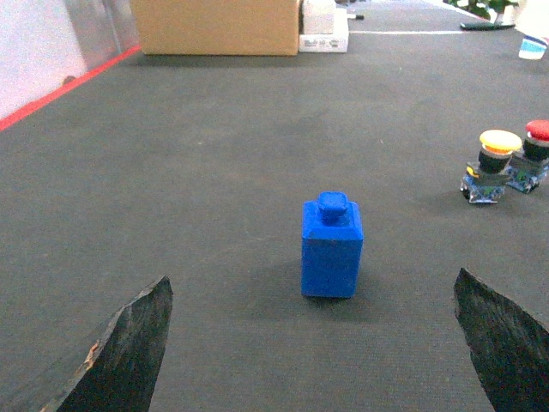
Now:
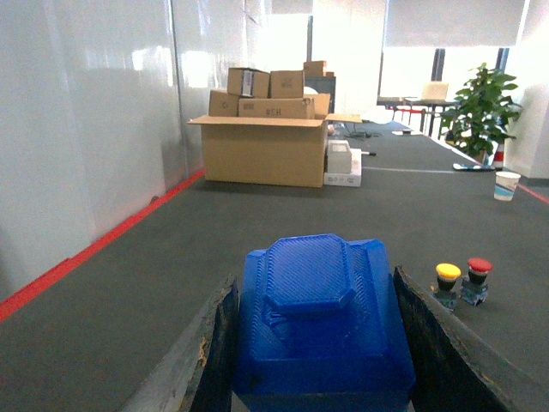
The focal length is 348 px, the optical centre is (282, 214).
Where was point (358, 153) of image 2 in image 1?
[342, 11]
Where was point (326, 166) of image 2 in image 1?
[302, 27]
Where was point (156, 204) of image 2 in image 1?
[70, 86]
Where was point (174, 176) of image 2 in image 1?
[99, 50]
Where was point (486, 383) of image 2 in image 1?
on the gripper
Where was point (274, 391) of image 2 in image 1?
moved
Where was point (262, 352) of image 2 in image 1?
moved
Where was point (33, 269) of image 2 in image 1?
out of view
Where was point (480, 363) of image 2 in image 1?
on the gripper
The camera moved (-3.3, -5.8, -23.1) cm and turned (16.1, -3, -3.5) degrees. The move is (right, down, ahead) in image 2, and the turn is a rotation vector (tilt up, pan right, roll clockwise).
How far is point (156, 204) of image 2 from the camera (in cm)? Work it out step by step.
In image 1: (70, 86)
Lens distortion: small
Without the rotation = (70, 86) rotated by (-16.1, 3, 3.5) degrees = (111, 180)
Parallax in x = 111 - 156 = -45 px
Pixels from centre = 111 - 282 = -171 px
Depth = (focal length × move right - pixels from centre × move ahead) / parallax = (348 × (-3.3) - (-171) × (-23.1)) / (-45) = (-1148.4 - 3950.1) / (-45) = -5098.5 / (-45) = 113.3 cm
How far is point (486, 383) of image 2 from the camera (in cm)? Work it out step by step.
In image 1: it moves with the camera, so can't triangulate
Depth ≈ 6.2 cm
